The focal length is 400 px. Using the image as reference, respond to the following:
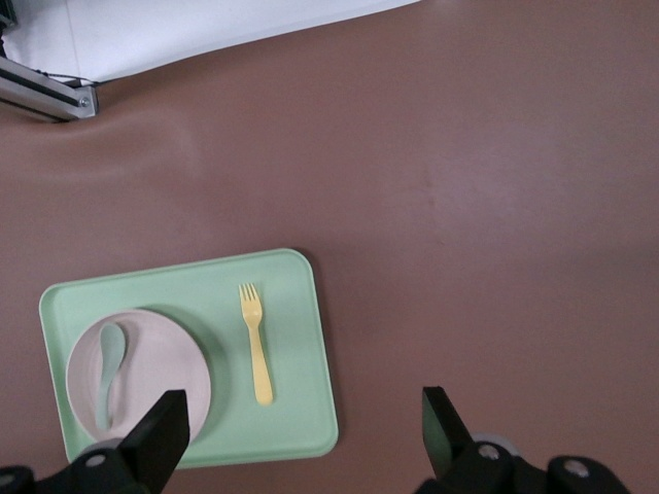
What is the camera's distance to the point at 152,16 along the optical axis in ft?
1.656

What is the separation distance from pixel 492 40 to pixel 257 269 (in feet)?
1.282

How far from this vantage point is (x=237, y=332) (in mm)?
517

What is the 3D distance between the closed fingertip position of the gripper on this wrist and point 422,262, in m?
0.347

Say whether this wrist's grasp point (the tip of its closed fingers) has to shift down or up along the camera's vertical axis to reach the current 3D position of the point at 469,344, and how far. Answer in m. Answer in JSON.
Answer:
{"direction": "down", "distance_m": 0.057}

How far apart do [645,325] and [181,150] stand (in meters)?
0.602

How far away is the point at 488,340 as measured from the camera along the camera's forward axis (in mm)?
483

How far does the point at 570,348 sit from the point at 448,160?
26.9cm

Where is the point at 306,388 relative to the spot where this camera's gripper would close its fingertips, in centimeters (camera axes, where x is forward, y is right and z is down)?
(34.7, -2.2, 12.0)

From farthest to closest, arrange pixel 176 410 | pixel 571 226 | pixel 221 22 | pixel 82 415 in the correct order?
pixel 82 415 > pixel 221 22 > pixel 571 226 > pixel 176 410

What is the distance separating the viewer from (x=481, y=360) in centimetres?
48.6

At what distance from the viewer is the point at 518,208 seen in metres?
0.468

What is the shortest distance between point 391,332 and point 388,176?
0.633 feet

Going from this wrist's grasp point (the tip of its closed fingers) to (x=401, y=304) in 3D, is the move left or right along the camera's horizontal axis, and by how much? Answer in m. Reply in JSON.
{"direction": "right", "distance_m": 0.096}

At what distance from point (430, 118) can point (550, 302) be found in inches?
10.25

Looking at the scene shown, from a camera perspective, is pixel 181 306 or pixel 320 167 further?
pixel 181 306

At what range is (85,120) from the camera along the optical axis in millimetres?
525

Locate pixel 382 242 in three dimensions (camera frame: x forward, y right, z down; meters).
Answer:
(0.489, 0.062, -0.008)

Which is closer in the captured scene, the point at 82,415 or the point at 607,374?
the point at 607,374

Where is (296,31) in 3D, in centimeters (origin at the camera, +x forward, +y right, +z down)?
(48.4, -4.4, -26.6)

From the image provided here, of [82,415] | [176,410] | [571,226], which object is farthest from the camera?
[82,415]

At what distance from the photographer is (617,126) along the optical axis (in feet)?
1.472

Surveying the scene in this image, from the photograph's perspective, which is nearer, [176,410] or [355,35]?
[176,410]

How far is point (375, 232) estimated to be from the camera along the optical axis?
49.0cm

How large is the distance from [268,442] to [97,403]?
245 mm

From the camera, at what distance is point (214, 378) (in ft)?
1.723

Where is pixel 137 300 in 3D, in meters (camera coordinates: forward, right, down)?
(0.531, -0.260, 0.069)
